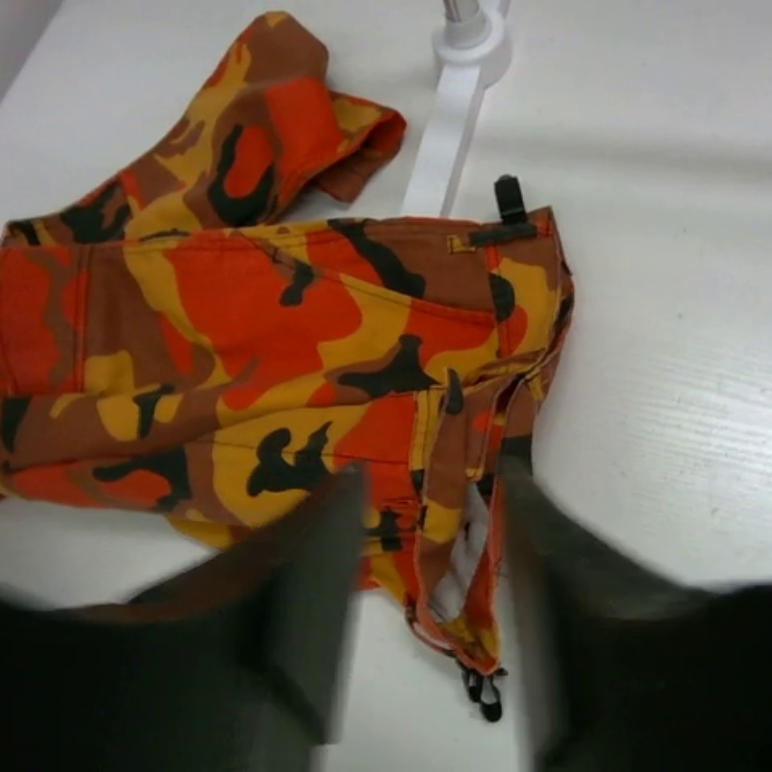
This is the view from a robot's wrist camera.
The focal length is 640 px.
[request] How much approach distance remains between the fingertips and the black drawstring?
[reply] Around 0.010 meters
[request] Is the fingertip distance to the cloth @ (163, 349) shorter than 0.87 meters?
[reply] Yes
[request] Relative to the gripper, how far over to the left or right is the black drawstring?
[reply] Right by 0.019 meters
